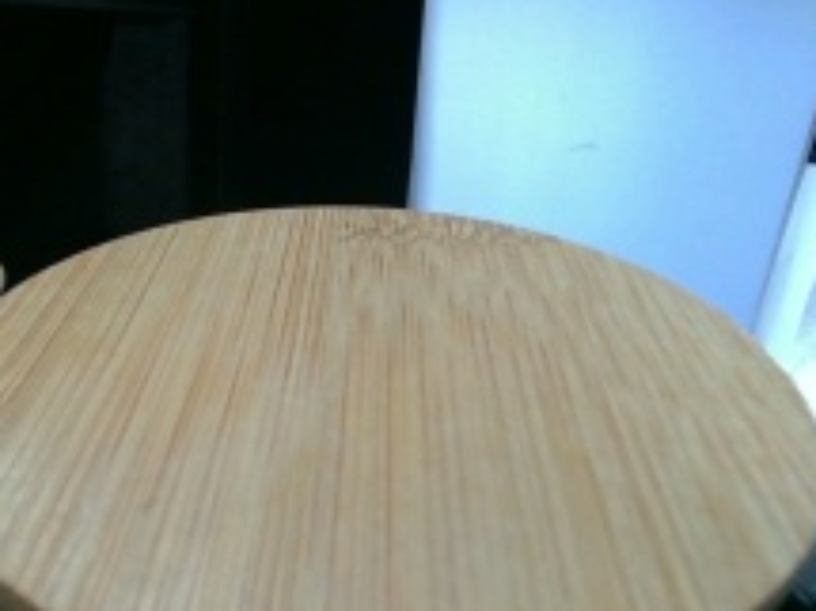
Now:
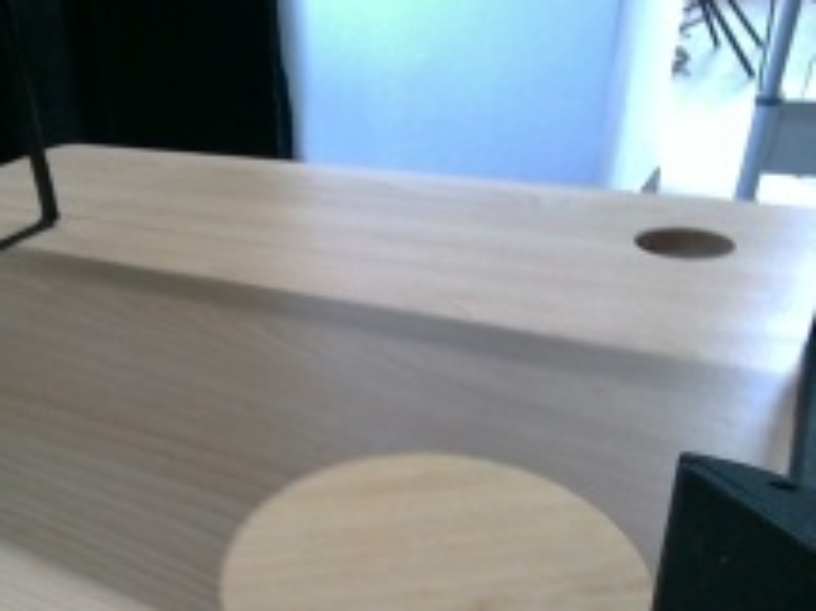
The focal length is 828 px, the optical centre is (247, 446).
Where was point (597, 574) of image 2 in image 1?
moved
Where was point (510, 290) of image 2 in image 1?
out of view
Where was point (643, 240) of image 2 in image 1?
out of view
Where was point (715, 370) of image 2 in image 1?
out of view
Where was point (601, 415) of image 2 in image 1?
out of view
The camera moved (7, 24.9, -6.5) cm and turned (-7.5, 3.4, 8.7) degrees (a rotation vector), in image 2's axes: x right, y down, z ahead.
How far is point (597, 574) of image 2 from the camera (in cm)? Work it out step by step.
Match in image 1: it moved, so can't triangulate
Depth ≈ 12.9 cm
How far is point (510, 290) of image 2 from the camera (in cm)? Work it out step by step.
Match in image 1: out of view, so can't triangulate
Depth ≈ 41.9 cm
